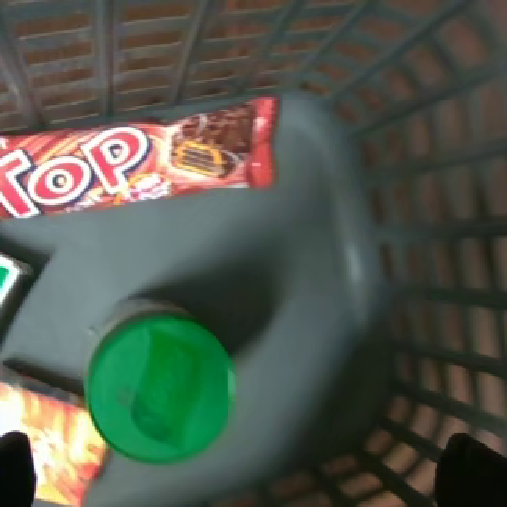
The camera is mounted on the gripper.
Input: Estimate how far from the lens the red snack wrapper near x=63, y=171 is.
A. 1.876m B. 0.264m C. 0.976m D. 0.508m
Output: B
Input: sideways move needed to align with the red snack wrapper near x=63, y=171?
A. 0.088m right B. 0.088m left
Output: B
